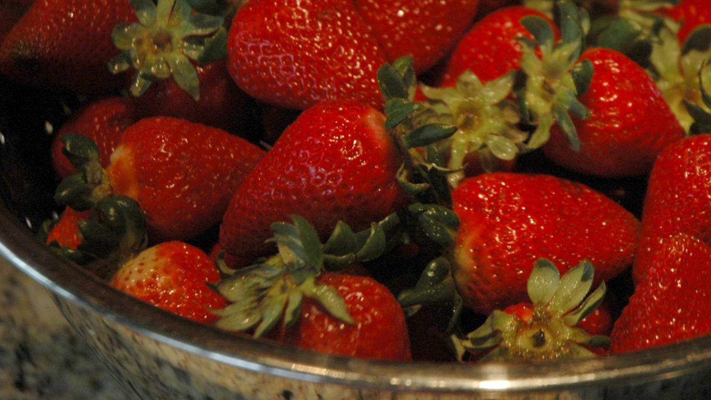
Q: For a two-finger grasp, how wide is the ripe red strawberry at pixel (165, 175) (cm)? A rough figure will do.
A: 3 cm
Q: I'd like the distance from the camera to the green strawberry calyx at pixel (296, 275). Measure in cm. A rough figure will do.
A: 30 cm
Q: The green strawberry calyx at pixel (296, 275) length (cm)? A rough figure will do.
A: 4 cm
